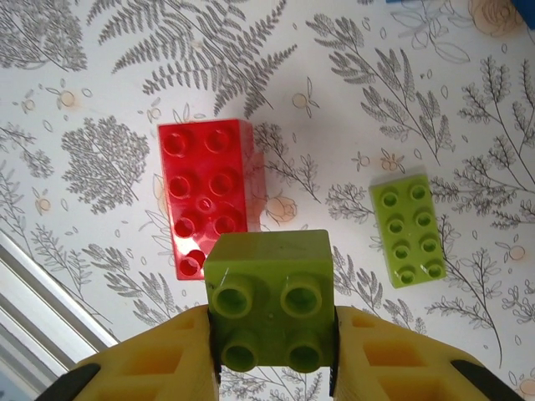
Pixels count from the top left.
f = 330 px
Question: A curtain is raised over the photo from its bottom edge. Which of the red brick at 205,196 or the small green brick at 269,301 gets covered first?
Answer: the small green brick

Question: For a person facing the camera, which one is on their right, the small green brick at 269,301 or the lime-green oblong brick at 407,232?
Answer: the small green brick

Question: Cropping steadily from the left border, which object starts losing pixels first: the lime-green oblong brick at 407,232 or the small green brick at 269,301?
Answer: the small green brick

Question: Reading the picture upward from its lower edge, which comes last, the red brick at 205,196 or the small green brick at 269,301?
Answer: the red brick

